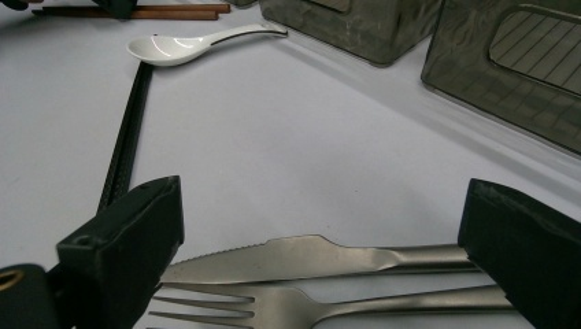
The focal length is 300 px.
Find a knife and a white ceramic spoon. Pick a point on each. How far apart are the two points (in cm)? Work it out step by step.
Knife: pixel (295, 257), depth ≈ 13.8 cm
White ceramic spoon: pixel (162, 51), depth ≈ 25.3 cm
Gap across the image ≈ 17.9 cm
Depth gap = 25.3 − 13.8 = 11.5 cm
Total distance = √(gap across the image² + depth gap²) = √(17.9² + 11.5²) = 21.3 cm
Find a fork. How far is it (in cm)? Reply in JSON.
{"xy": [277, 307], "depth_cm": 12.5}
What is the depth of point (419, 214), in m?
0.14
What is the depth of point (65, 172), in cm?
19.3
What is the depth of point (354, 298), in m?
0.12
